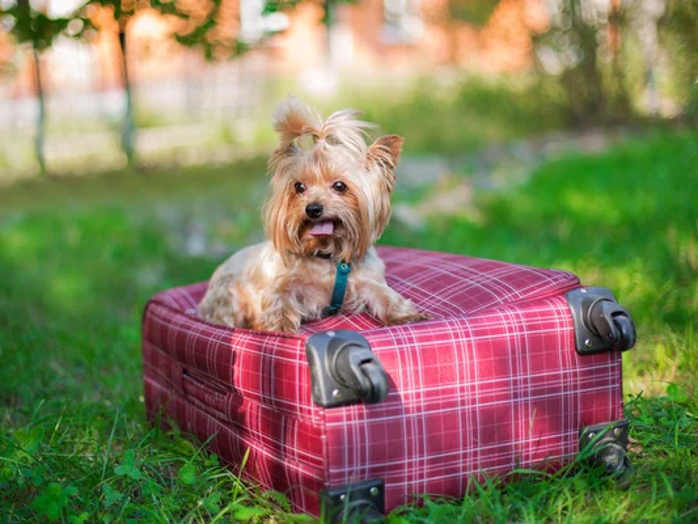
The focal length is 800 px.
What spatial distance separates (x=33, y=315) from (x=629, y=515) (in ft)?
11.8

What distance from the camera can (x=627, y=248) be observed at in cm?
551

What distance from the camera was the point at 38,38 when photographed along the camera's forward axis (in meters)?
6.31

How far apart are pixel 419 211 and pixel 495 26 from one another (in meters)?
6.65

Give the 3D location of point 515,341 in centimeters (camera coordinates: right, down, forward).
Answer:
(53, 25, 257)

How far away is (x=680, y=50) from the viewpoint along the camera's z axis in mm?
5709

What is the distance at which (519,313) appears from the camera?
260 centimetres

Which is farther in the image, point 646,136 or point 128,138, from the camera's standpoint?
point 646,136

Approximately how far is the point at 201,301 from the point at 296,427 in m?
1.35

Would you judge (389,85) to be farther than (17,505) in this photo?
Yes

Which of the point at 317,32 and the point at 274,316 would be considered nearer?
the point at 274,316

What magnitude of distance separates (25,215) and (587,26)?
8.23m

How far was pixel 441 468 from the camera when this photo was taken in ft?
8.28

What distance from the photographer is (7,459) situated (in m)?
2.82

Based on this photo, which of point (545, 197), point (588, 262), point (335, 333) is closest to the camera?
point (335, 333)

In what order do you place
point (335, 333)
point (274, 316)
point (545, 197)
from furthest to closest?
point (545, 197), point (274, 316), point (335, 333)

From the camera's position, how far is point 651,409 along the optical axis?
317cm

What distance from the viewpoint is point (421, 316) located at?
294 cm

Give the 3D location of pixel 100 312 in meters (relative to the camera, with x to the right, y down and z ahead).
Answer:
(-1.57, 0.32, 5.06)

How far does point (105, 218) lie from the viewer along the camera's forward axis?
641 cm

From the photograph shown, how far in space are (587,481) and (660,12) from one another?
32.8ft

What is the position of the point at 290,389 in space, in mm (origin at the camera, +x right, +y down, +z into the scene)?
(-179, 387, 2437)

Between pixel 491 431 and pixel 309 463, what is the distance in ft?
1.96
